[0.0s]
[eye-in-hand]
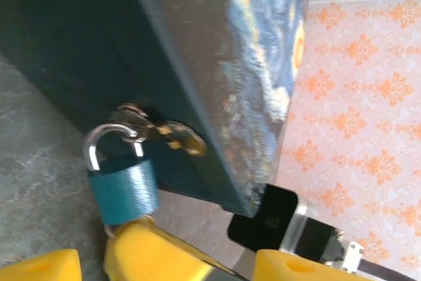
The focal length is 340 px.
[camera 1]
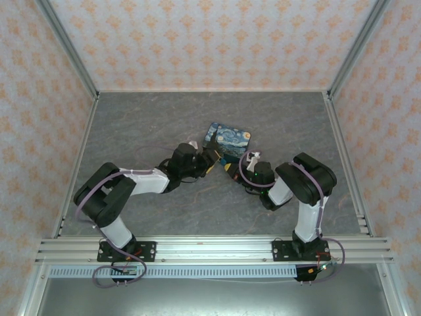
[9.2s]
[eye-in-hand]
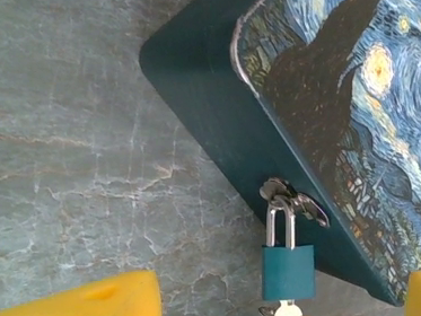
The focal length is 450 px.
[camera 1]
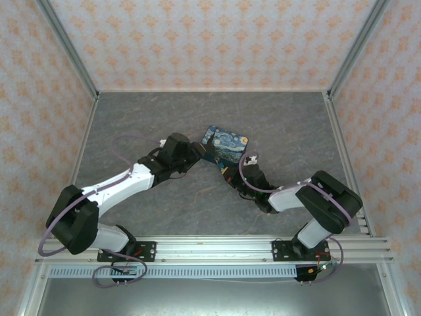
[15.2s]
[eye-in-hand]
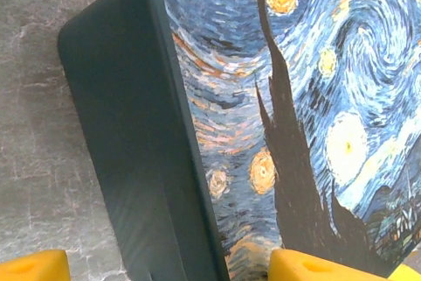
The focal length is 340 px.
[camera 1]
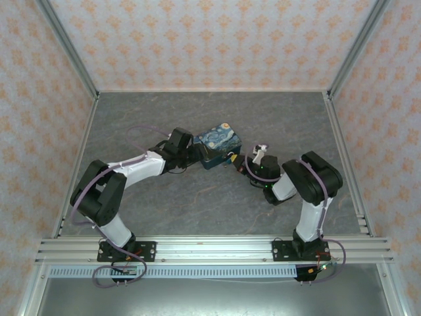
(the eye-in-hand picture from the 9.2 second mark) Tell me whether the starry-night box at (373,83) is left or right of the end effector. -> right
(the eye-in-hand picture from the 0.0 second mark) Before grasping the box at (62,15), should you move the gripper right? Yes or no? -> No.
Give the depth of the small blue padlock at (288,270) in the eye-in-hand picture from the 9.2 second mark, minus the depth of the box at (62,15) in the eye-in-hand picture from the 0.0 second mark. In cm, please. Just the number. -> 11.1
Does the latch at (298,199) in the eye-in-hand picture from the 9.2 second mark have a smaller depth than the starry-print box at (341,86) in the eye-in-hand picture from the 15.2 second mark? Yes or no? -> No.
